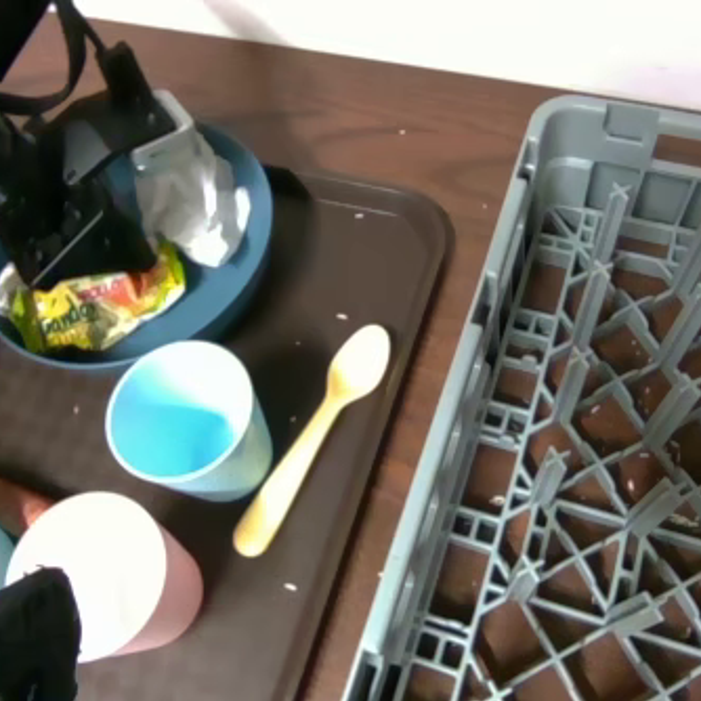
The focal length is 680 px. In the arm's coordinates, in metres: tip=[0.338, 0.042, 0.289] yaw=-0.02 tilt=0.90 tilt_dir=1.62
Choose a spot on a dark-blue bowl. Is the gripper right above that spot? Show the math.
Dark-blue bowl: at (221, 286)
Spot straight below the gripper: (451, 695)
Gap right in the picture ≈ -0.146 m
Gap up in the picture ≈ 0.250 m
Picture right, in the arm's axes = (cos(yaw), sin(yaw)) = (cos(-0.02), sin(-0.02)) = (1.000, -0.020)
Picture up, in the arm's axes = (-sin(yaw), cos(yaw)) = (0.020, 1.000)
Move = gap right × picture right + gap up × picture up = -0.146 × (1.000, -0.020) + 0.250 × (0.020, 1.000) = (-0.141, 0.253) m
Goal = tip + move = (0.338, 0.042) + (-0.141, 0.253) = (0.197, 0.295) m
Length of the move = √((-0.141)² + 0.253²) = 0.290 m
Lined up (within 0.02 m)? 0.290 ≥ 0.02, so no
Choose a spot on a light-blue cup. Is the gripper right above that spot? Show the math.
Light-blue cup: at (187, 431)
Spot straight below the gripper: (451, 695)
Gap right in the picture ≈ -0.146 m
Gap up in the picture ≈ 0.137 m
Picture right, in the arm's axes = (cos(yaw), sin(yaw)) = (cos(-0.02), sin(-0.02)) = (1.000, -0.020)
Picture up, in the arm's axes = (-sin(yaw), cos(yaw)) = (0.020, 1.000)
Move = gap right × picture right + gap up × picture up = -0.146 × (1.000, -0.020) + 0.137 × (0.020, 1.000) = (-0.143, 0.140) m
Goal = tip + move = (0.338, 0.042) + (-0.143, 0.140) = (0.195, 0.182) m
Length of the move = √((-0.143)² + 0.140²) = 0.200 m
Lined up (within 0.02 m)? 0.200 ≥ 0.02, so no
